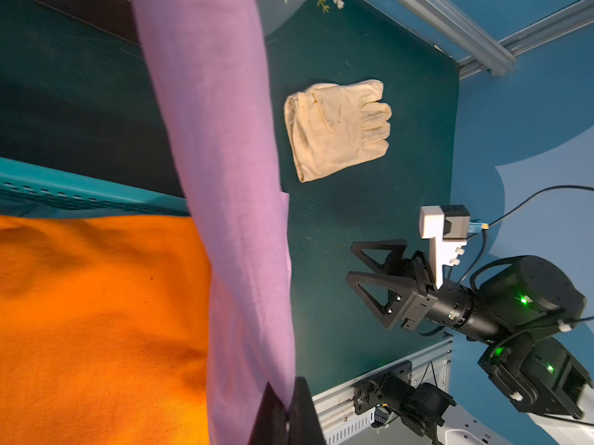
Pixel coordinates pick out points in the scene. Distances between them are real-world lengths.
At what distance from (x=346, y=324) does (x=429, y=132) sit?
477 mm

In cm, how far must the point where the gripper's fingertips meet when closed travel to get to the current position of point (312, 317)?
39.8

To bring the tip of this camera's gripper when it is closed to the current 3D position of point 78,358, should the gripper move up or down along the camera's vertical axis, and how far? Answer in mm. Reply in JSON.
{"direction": "down", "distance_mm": 50}

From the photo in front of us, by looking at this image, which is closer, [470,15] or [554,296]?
[554,296]

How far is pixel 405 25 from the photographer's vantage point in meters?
0.54

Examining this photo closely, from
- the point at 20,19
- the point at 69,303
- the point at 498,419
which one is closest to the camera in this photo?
the point at 69,303

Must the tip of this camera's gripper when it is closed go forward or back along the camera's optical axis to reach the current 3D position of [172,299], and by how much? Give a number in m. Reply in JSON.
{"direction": "forward", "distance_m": 0.138}

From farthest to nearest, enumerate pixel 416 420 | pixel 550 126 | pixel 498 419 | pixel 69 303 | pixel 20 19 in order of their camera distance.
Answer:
pixel 498 419 > pixel 550 126 > pixel 416 420 > pixel 20 19 > pixel 69 303

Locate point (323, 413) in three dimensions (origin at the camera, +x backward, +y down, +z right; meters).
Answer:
(-0.503, 0.370, 0.054)

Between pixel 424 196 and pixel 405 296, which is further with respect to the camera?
pixel 424 196

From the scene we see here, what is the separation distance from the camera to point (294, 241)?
0.44m

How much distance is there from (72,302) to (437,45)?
2.578ft

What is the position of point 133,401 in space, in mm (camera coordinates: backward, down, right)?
(-216, 151, -147)

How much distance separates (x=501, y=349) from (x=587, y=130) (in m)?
0.52

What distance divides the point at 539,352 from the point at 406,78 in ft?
1.70

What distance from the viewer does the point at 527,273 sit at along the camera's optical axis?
0.908 ft

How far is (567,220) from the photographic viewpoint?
55.4 cm

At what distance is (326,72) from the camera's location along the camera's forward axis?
0.45 m

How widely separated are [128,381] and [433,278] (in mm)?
340

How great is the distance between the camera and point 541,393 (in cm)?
28.1

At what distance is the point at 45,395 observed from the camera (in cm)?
18.3

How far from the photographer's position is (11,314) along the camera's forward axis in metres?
0.17

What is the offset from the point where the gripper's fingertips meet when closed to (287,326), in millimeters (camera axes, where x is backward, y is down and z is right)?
(16, -23, -2)

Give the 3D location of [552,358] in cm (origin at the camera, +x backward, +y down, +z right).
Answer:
(-29.2, 14.9, 30.1)

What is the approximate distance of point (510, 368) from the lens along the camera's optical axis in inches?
11.31

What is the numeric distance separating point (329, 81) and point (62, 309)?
1.533ft

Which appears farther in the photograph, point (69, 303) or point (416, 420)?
point (416, 420)
